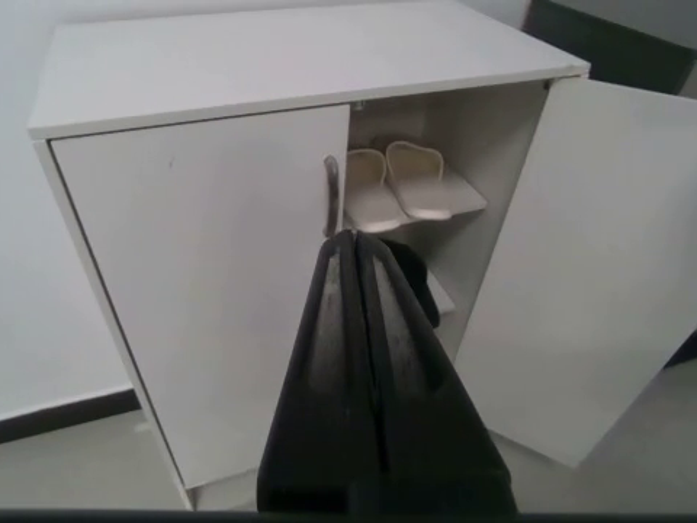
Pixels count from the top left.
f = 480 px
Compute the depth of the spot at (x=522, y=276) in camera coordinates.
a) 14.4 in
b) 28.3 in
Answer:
b)
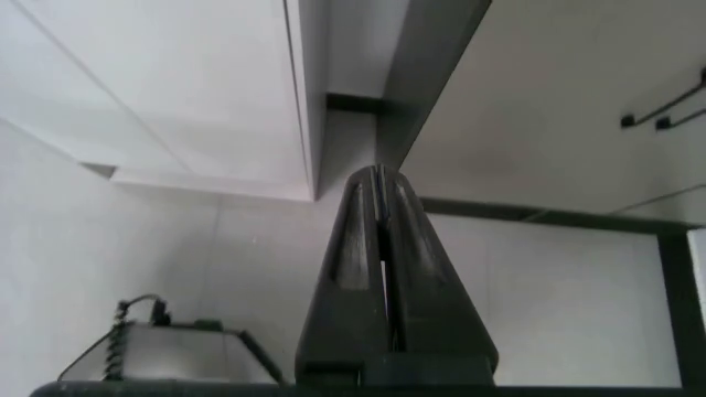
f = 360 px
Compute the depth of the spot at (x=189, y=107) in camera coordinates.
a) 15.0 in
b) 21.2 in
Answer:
b)
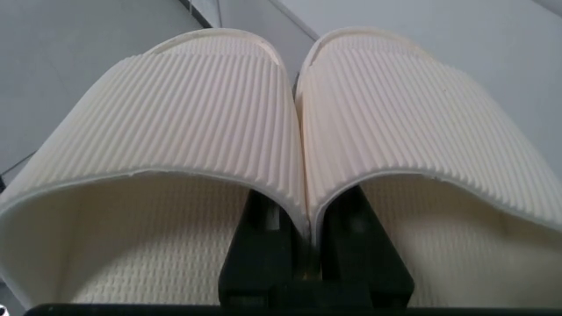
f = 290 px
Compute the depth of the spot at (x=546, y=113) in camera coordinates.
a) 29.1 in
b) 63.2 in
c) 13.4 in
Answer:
c)
